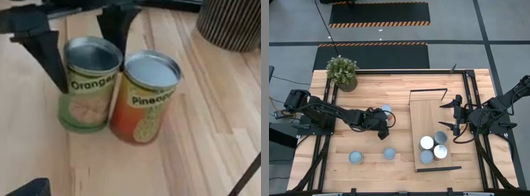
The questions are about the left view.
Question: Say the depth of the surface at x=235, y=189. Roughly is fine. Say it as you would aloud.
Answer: three hundred sixty-six millimetres

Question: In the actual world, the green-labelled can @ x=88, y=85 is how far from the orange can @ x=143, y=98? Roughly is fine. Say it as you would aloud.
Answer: sixty-five millimetres

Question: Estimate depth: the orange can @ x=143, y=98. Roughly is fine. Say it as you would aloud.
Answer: four hundred ten millimetres

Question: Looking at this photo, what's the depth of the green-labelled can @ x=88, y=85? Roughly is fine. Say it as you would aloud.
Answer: four hundred thirteen millimetres

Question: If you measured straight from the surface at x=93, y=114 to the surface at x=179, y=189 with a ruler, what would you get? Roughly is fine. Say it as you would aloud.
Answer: one hundred thirty-nine millimetres

